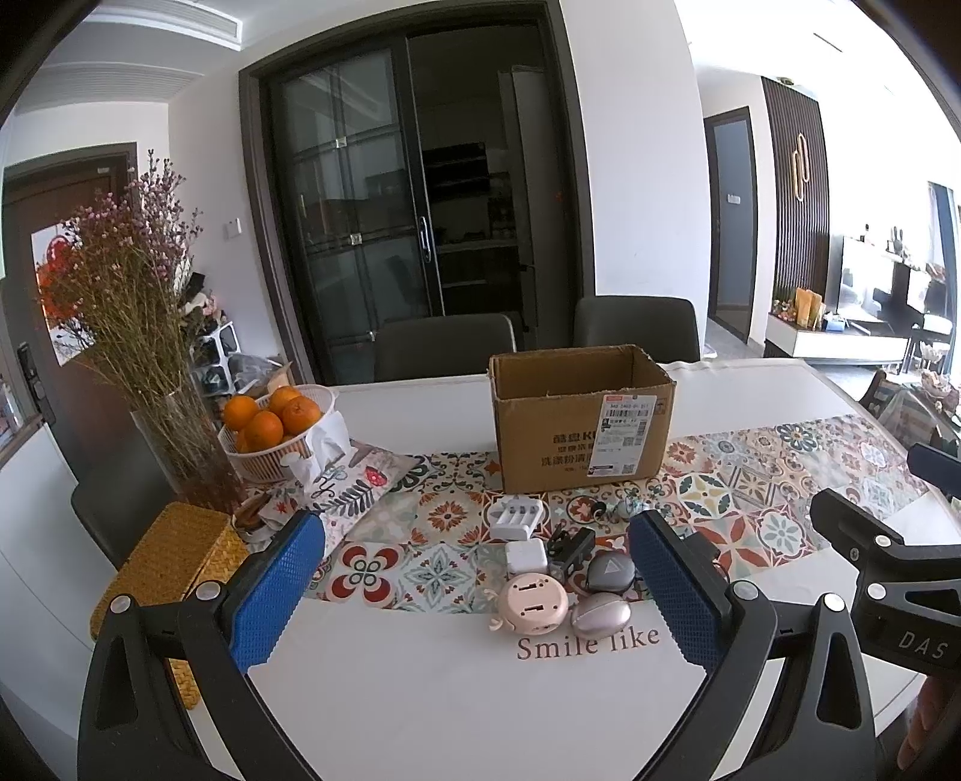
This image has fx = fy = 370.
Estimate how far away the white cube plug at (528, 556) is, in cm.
40.7
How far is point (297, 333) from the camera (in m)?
1.779
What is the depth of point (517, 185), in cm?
153.4
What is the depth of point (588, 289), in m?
1.535
